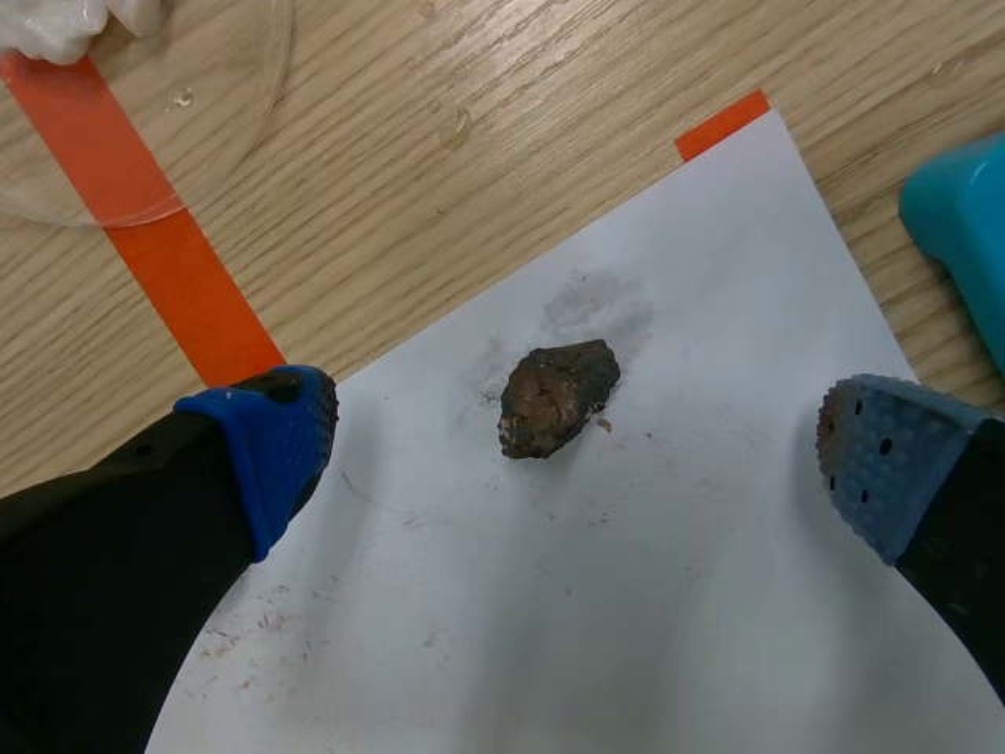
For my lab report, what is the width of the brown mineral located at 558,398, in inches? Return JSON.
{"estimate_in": 0.7}
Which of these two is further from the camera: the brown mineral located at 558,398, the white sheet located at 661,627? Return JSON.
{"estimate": "white sheet"}
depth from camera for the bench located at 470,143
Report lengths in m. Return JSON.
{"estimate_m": 0.129}
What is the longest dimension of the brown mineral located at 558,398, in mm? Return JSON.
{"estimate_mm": 30}
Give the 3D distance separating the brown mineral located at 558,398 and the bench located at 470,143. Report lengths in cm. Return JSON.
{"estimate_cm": 5.7}
